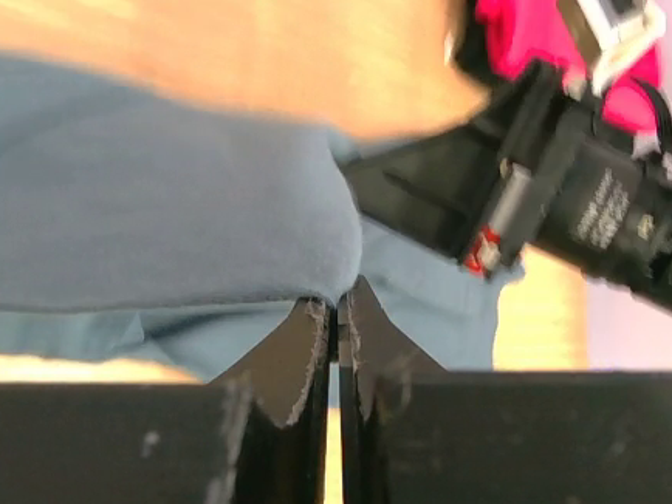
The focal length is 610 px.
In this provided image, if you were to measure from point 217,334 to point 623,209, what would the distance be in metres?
0.23

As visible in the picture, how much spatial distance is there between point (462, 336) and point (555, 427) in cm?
54.0

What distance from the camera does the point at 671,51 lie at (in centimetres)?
74.7

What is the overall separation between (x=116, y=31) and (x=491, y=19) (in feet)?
1.18

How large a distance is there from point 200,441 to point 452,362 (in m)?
0.53

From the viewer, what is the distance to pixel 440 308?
538mm

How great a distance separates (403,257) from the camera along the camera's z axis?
49.7 centimetres

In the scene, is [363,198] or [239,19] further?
[239,19]

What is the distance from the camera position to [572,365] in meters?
0.72

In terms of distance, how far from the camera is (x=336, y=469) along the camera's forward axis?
0.306 ft

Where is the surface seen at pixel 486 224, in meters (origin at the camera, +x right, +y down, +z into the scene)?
(0.063, -0.012, 0.253)

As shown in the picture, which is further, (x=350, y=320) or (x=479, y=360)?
(x=479, y=360)

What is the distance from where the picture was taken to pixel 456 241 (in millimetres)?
270

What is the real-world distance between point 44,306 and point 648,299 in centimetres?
26.5

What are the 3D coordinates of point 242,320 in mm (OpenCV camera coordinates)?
(-56, 41, 372)

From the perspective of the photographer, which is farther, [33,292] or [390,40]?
[390,40]

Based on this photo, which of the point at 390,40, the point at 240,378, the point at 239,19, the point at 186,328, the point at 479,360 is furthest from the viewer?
the point at 479,360

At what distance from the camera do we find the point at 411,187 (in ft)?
0.92

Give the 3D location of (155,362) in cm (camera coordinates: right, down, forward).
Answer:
(-10.0, 6.1, 34.6)

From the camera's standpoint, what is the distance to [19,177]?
0.910ft

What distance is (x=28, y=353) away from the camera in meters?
0.29

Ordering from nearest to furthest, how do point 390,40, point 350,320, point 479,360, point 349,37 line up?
point 350,320, point 349,37, point 390,40, point 479,360

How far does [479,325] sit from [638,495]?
1.862 ft
